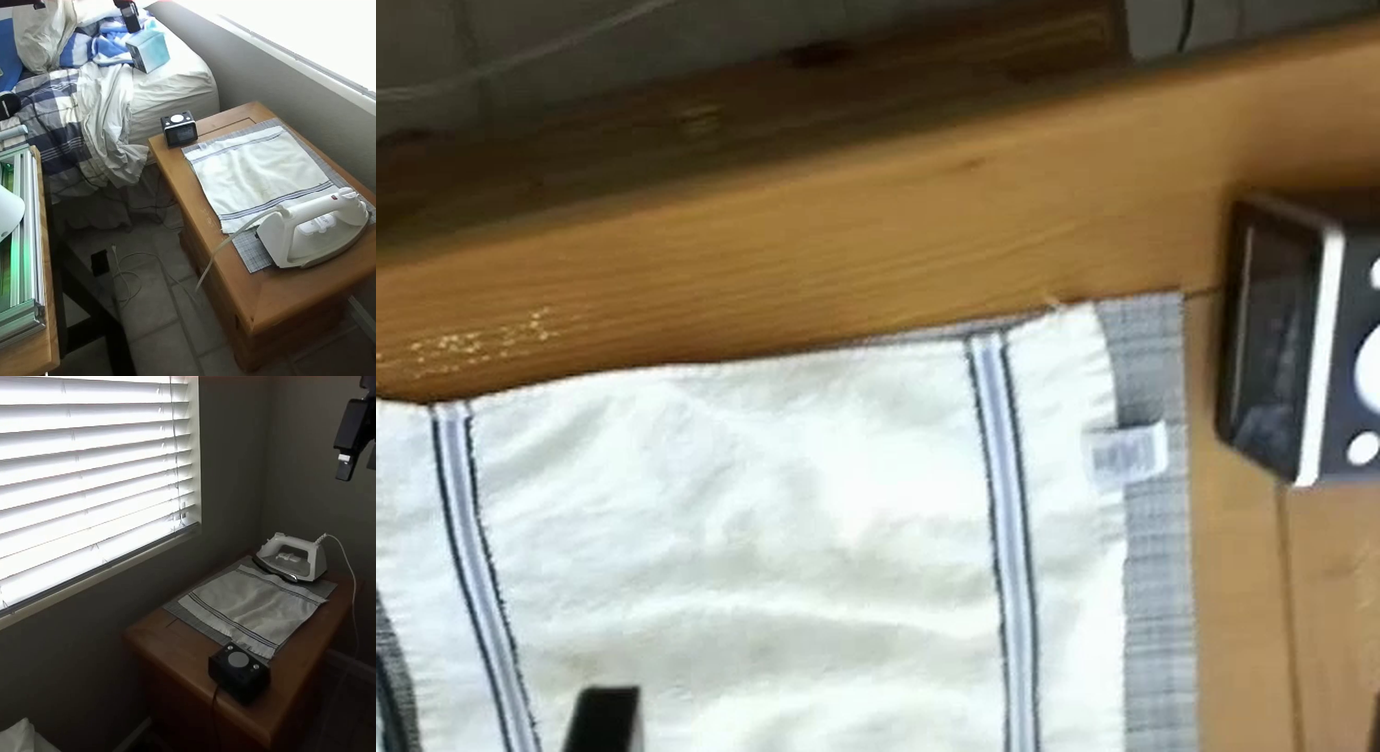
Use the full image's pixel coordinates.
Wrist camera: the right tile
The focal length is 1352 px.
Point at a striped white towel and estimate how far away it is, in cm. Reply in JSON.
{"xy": [785, 629], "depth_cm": 58.9}
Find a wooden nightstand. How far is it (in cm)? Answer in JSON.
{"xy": [771, 268], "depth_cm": 53.3}
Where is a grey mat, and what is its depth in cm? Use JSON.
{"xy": [1162, 668], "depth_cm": 60.9}
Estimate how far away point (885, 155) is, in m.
0.515
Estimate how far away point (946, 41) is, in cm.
102.8
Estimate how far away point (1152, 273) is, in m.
0.530
